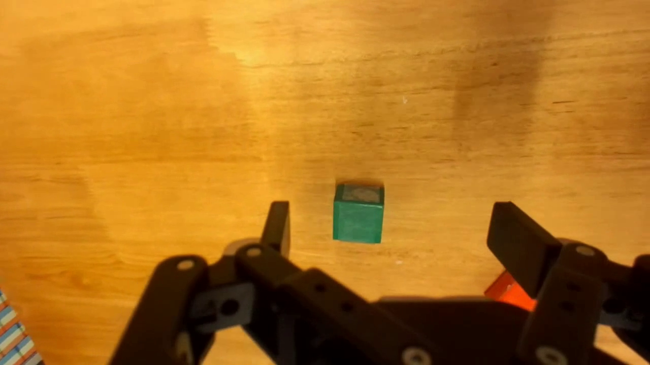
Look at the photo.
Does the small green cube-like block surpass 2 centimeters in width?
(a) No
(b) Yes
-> (b)
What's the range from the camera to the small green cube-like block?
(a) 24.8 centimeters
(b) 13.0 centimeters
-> (a)
